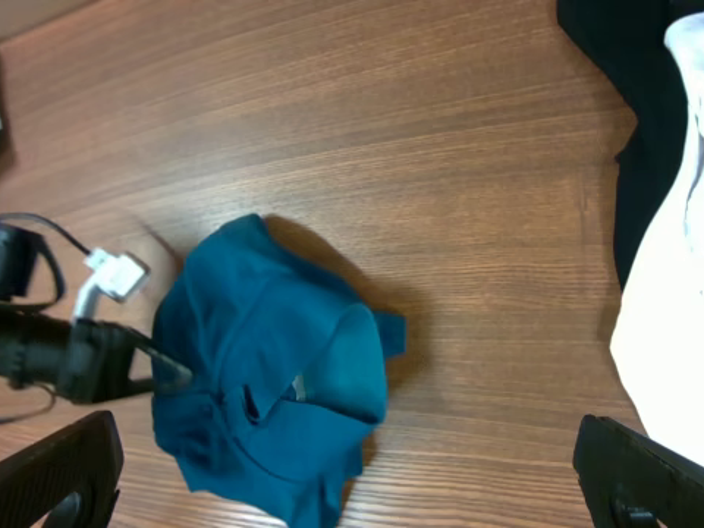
**Question:** Fingertips to the blue knit fabric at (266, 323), what's the distance?
[a] 12 inches [b] 26 inches
**Answer:** a

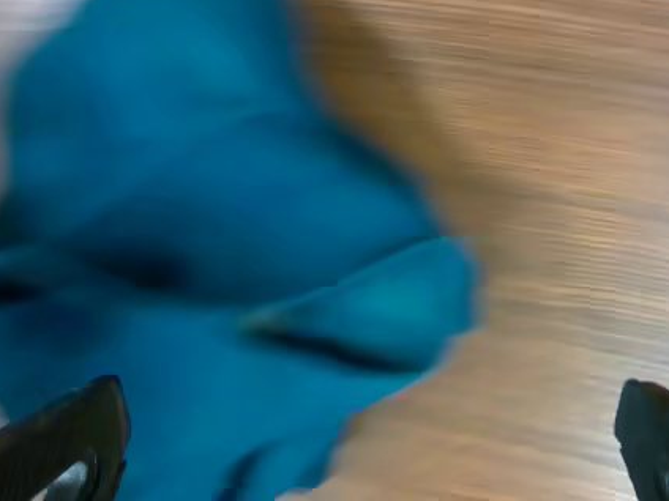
**Question:** Fingertips to the blue knit fabric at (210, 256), what's the distance?
[a] 17 inches [b] 8 inches
**Answer:** b

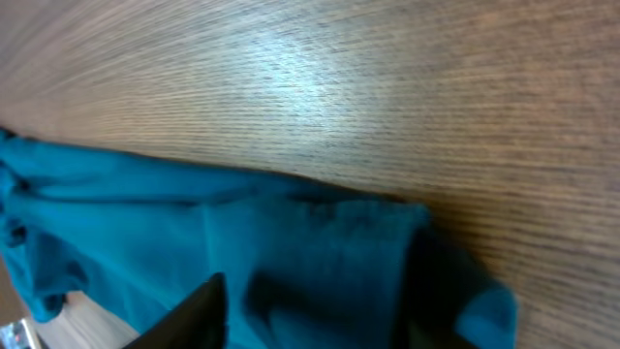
**Question:** Fingertips to the blue knit fabric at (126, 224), what's the distance?
[a] 6 inches [b] 13 inches
**Answer:** a

